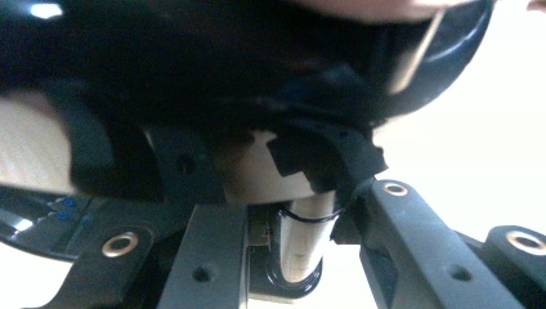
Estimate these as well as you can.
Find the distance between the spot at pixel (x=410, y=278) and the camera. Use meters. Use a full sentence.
Looking through the camera, the spot at pixel (x=410, y=278) is about 0.058 m away.

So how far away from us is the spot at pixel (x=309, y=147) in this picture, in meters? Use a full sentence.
From the viewpoint of this photo, the spot at pixel (x=309, y=147) is 0.065 m away.

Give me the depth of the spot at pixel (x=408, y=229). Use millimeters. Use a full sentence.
In this image, the depth of the spot at pixel (x=408, y=229) is roughly 64 mm.

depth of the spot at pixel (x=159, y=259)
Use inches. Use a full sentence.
The spot at pixel (x=159, y=259) is at a depth of 2.6 in.

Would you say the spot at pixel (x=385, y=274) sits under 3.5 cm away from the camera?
no

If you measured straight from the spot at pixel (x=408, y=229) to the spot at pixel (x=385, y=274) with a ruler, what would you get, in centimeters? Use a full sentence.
The direct distance between the spot at pixel (x=408, y=229) and the spot at pixel (x=385, y=274) works out to 1.7 cm.

